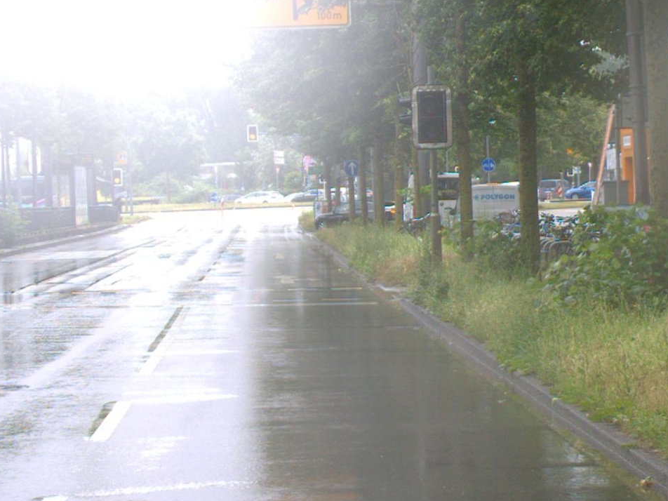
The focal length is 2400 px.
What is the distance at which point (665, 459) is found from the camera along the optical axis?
13129 millimetres

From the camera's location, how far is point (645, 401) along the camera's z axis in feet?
47.8

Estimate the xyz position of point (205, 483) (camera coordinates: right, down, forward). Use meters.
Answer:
(-2.94, 5.31, 55.58)

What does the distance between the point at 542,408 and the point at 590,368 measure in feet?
5.05

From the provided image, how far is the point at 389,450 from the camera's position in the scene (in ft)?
182

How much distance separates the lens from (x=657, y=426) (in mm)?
13822

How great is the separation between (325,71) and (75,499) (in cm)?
1315

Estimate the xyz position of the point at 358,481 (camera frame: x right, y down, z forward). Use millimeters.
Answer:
(559, 5297, 55660)

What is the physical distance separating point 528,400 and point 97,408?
125 ft

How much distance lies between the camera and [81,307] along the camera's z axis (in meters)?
55.4

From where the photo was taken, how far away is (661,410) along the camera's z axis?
14.4 metres

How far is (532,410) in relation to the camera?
1964 centimetres

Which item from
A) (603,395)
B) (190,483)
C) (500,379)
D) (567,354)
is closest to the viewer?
(603,395)

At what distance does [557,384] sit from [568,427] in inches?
27.8

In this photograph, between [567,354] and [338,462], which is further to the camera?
[338,462]

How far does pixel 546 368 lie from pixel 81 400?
3743 centimetres

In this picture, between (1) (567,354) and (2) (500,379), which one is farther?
(2) (500,379)

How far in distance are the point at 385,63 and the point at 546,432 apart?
144ft

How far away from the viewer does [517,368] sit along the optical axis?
20068 mm

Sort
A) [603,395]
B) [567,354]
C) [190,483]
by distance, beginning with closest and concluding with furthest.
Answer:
[603,395]
[567,354]
[190,483]

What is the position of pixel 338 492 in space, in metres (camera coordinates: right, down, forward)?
(0.11, 5.53, 55.57)

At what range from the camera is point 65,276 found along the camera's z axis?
55399mm
